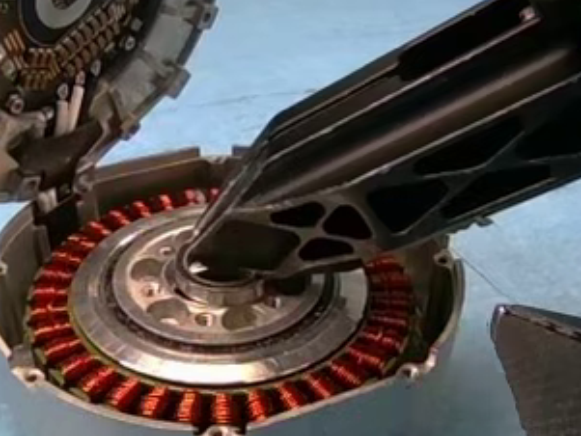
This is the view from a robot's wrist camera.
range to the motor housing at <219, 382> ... 0.142 m
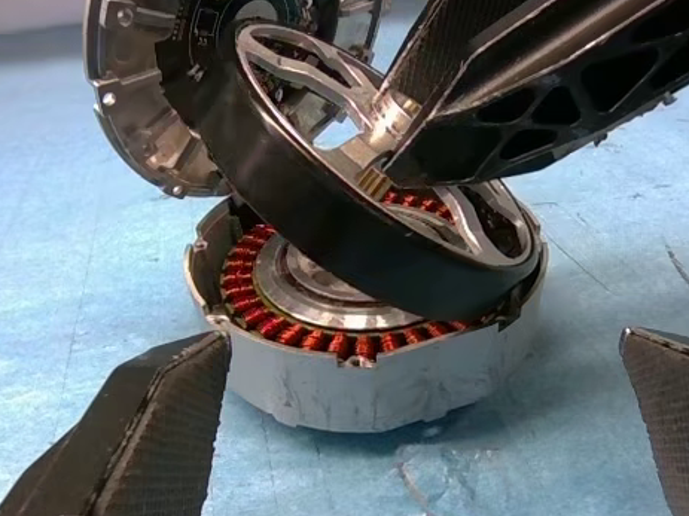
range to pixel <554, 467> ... 0.141 m
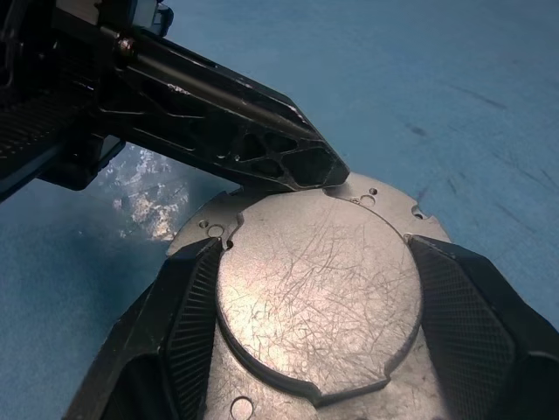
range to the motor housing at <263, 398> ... 0.076 m
